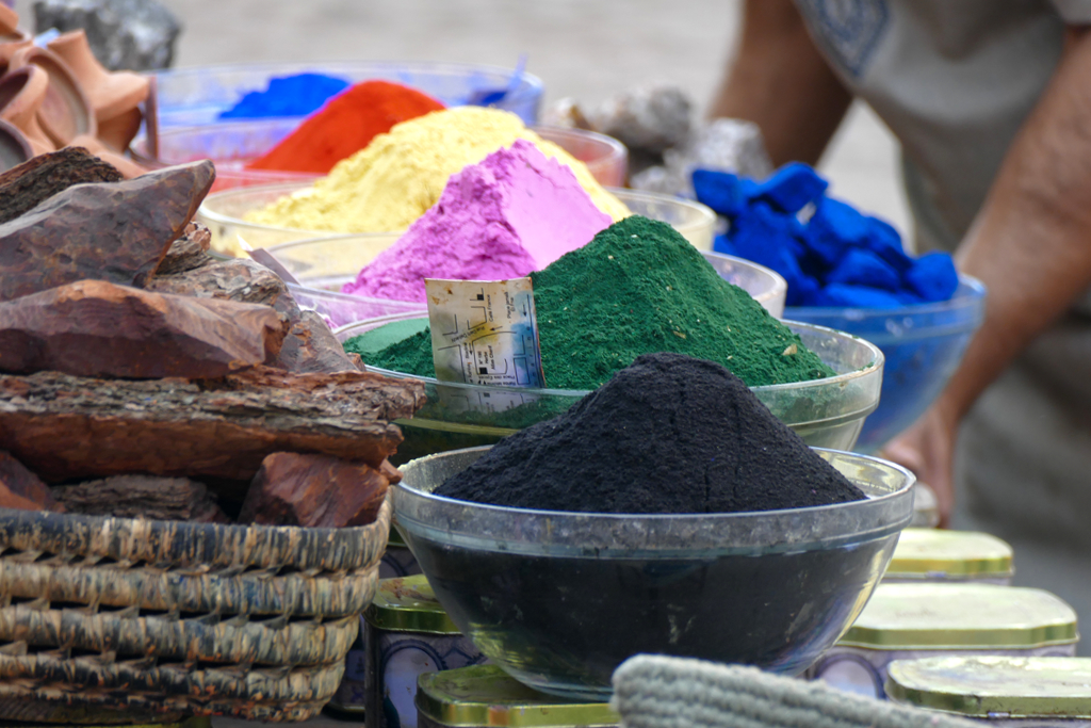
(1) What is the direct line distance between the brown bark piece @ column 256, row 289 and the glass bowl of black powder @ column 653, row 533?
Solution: Around 8.0 inches
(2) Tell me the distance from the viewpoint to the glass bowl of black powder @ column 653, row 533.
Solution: Around 25.1 inches
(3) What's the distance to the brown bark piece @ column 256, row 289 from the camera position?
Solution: Around 27.4 inches
